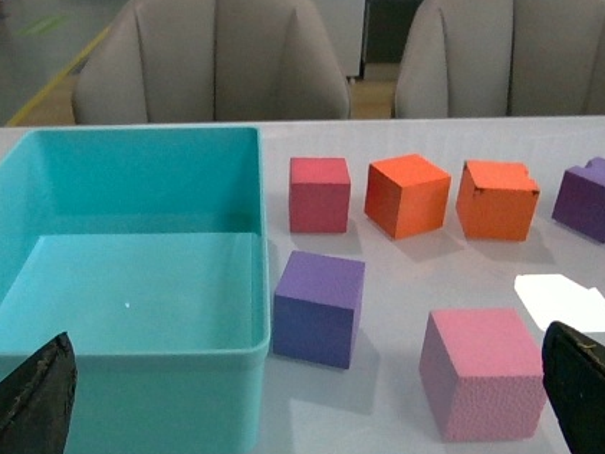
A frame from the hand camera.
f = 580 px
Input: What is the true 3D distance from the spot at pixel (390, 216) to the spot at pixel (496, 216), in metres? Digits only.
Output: 0.100
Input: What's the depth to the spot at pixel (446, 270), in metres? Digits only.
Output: 0.546
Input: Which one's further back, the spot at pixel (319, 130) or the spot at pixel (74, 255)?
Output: spot at pixel (319, 130)
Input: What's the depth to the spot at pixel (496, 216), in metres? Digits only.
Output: 0.575
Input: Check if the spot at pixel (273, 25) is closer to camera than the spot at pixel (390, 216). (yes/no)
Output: No.
